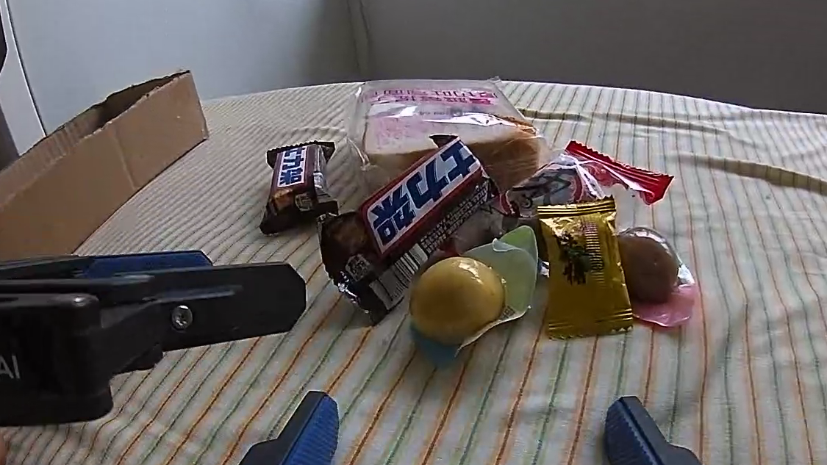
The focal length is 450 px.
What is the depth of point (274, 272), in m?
0.107
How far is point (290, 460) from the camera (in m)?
0.085
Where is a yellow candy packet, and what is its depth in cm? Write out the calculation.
Position in the image: (585, 285)
Edges: (549, 272), (620, 264)
Size in the image = √((620 − 549)² + (272 − 264)²) = 71 px
Actual size ≈ 2.4 cm
Distance = focal length × actual size ÷ size in the image = 450 × 2.4 ÷ 71 = 15.2 cm
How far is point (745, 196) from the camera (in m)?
0.199
